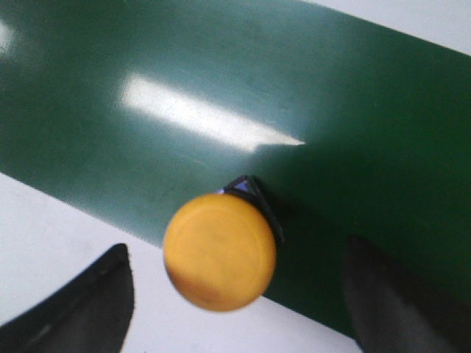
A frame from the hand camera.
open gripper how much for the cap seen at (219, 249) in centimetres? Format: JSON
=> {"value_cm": 3.5}
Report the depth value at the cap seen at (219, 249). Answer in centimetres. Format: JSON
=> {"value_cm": 10.7}
